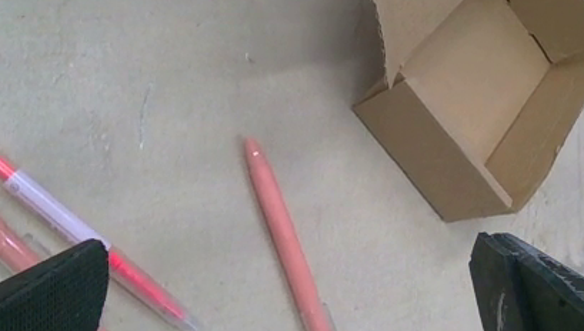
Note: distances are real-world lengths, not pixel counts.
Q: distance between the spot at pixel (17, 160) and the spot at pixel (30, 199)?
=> 2 centimeters
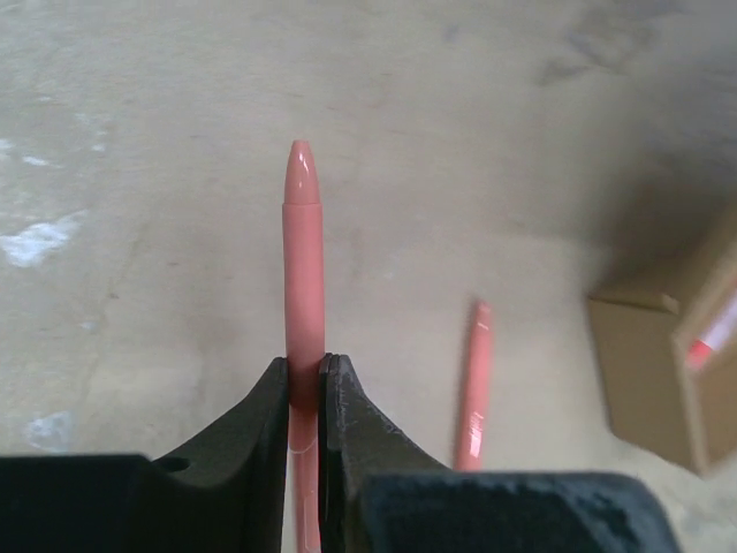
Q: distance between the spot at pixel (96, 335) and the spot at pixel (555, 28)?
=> 26 centimeters
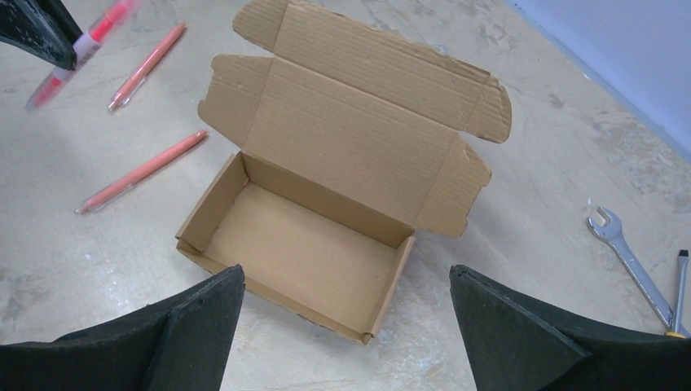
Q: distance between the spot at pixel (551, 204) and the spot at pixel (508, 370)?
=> 34 centimeters
